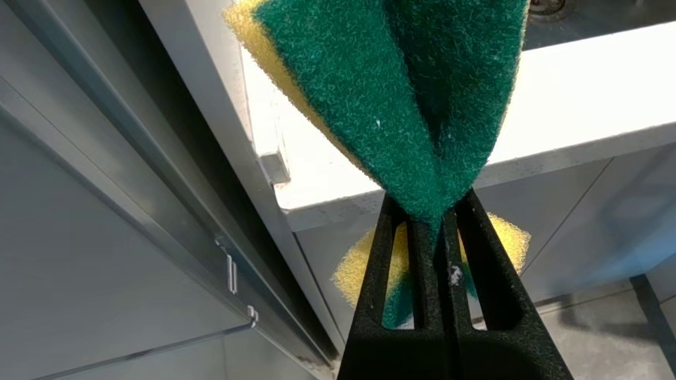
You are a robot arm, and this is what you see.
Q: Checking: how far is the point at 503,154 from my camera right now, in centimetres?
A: About 36.7 cm from the camera.
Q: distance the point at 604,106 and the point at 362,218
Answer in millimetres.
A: Roughly 220 mm.
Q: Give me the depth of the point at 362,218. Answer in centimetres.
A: Approximately 41.4 cm.
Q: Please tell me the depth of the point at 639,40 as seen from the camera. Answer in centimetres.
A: About 40.4 cm.
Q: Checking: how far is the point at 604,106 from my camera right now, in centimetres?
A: Close to 37.6 cm.
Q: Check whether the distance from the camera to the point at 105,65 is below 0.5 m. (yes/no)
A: Yes
